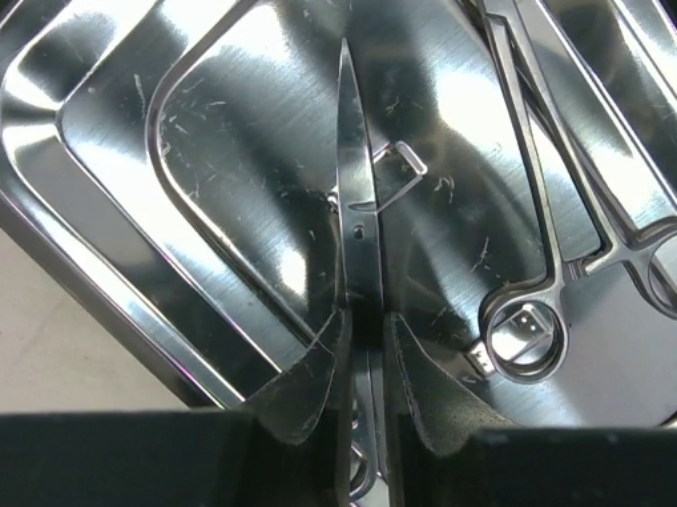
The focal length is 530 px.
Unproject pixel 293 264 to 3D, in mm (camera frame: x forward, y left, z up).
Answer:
(146, 12, -3)

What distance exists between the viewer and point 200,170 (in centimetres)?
14.0

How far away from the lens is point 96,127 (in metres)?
0.139

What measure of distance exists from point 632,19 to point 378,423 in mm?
126

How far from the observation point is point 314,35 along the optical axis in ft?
0.418

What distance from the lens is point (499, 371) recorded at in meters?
0.147

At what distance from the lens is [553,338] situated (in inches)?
5.74

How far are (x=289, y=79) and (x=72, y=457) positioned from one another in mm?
113

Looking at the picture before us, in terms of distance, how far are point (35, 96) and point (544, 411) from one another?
0.543 feet

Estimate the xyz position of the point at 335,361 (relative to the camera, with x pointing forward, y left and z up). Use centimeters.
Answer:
(10.2, 0.0, -2.1)

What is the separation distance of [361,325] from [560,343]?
0.057m

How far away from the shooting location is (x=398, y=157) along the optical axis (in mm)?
134

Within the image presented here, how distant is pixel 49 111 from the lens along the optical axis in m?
0.139

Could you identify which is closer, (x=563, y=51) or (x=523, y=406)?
(x=563, y=51)

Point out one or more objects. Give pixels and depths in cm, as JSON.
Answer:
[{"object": "tray", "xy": [59, 133], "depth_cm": 14.0}]

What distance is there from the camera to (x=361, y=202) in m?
0.135
